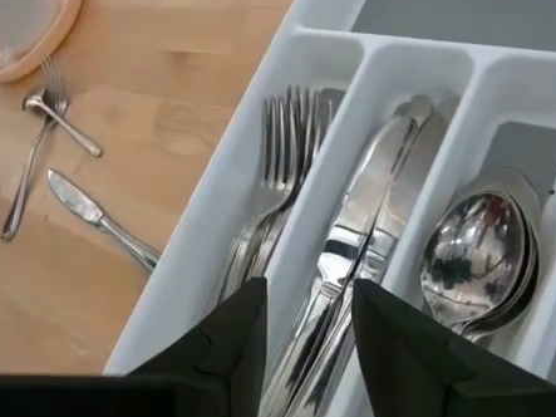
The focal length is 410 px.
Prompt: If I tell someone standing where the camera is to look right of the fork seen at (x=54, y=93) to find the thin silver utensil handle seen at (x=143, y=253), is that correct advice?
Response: yes

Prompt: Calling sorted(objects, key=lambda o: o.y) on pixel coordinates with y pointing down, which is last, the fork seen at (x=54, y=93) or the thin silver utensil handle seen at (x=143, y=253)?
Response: the thin silver utensil handle

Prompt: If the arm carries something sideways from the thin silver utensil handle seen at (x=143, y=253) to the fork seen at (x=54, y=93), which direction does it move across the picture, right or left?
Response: left

